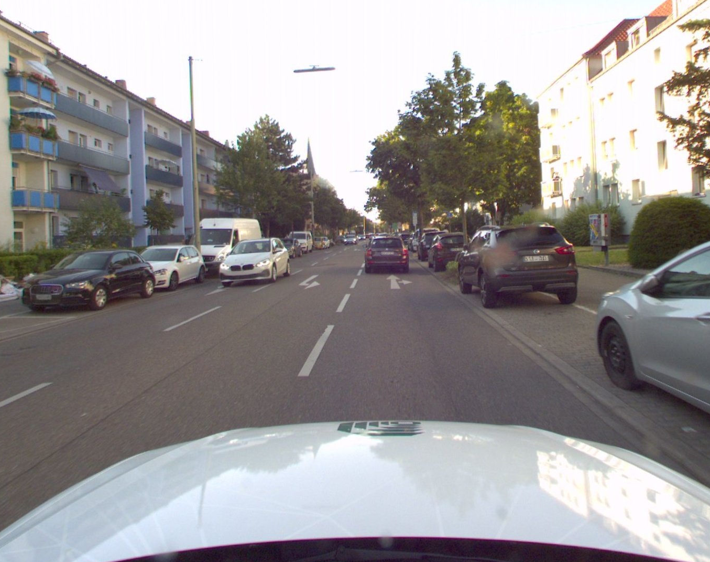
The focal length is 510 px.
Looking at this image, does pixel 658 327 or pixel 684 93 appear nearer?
pixel 658 327

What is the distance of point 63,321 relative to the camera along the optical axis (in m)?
10.8

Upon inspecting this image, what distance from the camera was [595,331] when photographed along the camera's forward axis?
17.3ft

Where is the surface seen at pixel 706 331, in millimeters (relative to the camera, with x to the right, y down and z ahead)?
(2401, 331, 3432)

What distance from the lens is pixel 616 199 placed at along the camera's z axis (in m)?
30.1

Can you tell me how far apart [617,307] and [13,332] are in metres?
9.95

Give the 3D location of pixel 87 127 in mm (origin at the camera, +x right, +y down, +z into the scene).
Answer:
(-17825, -10179, 33846)

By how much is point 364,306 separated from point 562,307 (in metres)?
3.87

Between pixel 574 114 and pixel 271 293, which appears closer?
pixel 271 293

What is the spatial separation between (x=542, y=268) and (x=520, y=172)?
121 feet

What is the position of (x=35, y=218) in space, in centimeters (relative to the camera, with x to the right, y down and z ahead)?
(-1762, -350, 2864)

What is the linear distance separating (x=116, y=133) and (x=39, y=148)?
383 inches

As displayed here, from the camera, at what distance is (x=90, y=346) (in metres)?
7.81

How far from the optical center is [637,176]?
27.0m

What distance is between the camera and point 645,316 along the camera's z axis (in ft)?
13.7

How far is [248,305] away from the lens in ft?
37.4

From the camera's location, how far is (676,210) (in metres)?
14.0

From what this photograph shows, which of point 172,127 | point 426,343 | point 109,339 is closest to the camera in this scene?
point 426,343

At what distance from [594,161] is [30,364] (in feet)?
109

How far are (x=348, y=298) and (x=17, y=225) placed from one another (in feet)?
82.3

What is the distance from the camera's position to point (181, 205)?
47.9 meters

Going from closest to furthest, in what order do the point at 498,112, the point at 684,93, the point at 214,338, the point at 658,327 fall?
1. the point at 658,327
2. the point at 214,338
3. the point at 684,93
4. the point at 498,112

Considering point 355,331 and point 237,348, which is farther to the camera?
point 355,331
